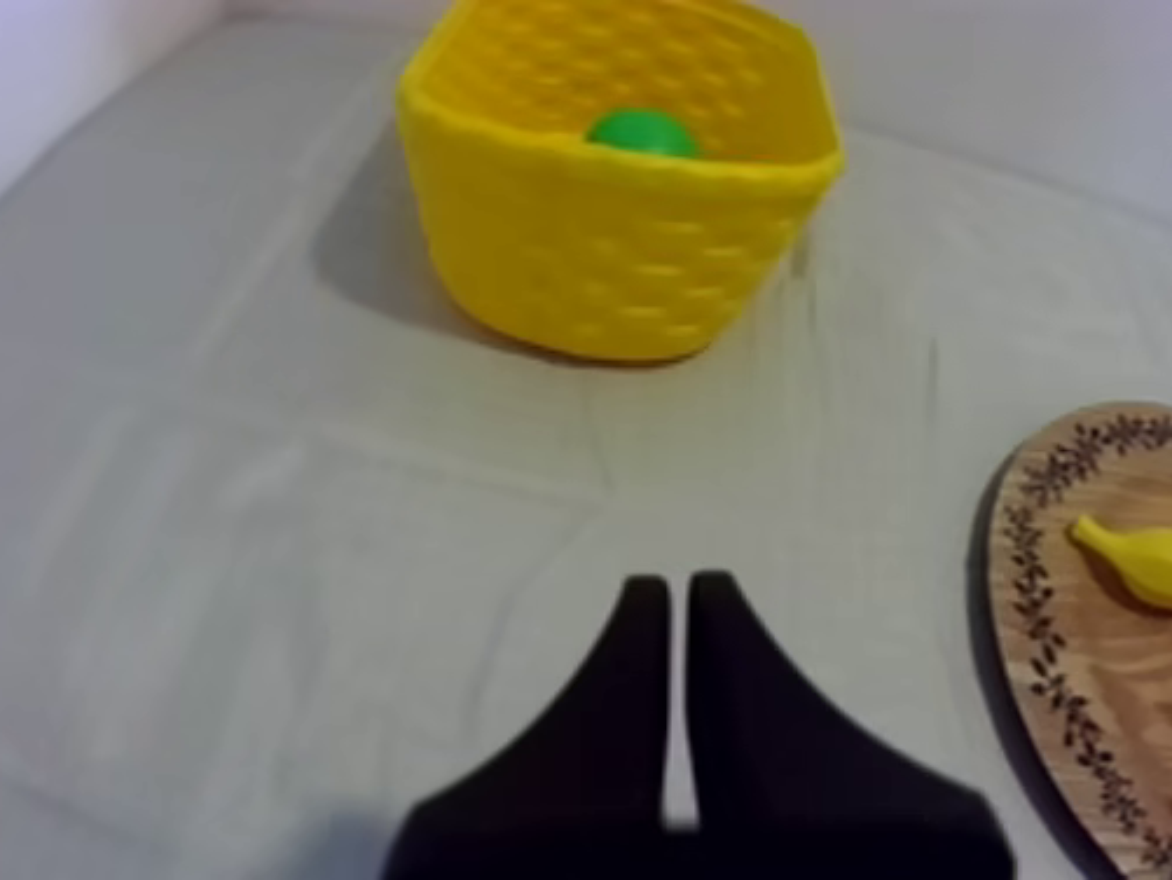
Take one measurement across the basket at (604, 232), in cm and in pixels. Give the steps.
True size ≈ 17.8 cm
Edges: (412, 182), (831, 182)
Size in the image = 831 - 412 = 419 px
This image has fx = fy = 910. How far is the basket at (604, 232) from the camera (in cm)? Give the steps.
Depth = focal length · true size / size in the image = 910 · 17.8 / 419 = 38.7 cm
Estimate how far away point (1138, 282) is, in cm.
61.0
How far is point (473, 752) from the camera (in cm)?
28.5
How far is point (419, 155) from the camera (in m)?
0.354
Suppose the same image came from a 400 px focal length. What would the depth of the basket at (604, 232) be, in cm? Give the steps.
Depth = focal length · true size / size in the image = 400 · 17.8 / 419 = 17.0 cm
